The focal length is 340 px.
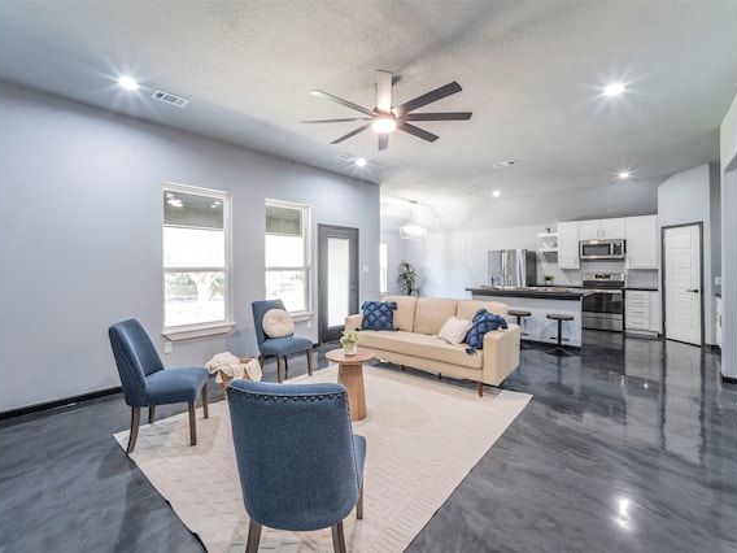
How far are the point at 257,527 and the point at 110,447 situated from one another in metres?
1.88

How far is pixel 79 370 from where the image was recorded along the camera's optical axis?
3.37m

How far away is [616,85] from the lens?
10.5ft

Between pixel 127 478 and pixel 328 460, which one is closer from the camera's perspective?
pixel 328 460

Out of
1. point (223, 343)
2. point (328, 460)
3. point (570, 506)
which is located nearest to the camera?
point (328, 460)

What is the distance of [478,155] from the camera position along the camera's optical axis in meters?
5.09

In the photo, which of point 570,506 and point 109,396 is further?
point 109,396

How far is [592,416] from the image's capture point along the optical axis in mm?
3196

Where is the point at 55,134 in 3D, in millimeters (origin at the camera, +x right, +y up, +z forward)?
(-3062, 1384, 3229)

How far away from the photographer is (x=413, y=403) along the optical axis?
3422 mm

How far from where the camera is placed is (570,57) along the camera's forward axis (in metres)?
2.76

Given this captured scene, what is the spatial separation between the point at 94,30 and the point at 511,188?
6910 millimetres

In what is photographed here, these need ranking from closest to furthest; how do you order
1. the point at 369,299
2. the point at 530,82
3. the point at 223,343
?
the point at 530,82
the point at 223,343
the point at 369,299

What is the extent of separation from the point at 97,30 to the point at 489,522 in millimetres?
4032

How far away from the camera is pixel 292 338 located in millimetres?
4345

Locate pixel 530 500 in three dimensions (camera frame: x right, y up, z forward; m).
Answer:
(0.95, -1.32, 2.05)

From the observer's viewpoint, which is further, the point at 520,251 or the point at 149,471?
the point at 520,251

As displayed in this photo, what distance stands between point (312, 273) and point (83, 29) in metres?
3.84

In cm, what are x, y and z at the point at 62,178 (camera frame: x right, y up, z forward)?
(-301, 96, 326)

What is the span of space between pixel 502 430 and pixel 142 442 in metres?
2.92

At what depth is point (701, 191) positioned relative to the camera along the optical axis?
579cm

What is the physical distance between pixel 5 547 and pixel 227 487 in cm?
104

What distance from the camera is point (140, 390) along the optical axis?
2429 millimetres
